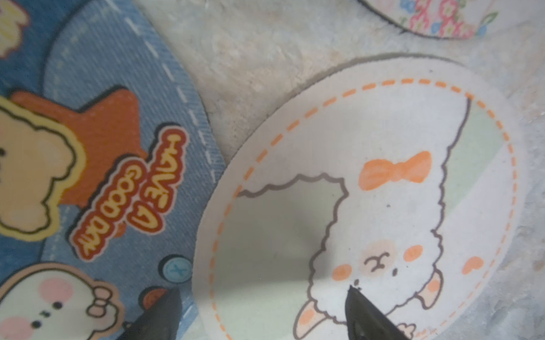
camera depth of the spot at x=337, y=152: 86 millimeters
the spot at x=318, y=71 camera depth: 74 millimeters
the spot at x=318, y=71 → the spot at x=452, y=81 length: 57 millimeters
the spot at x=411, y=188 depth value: 99 millimeters
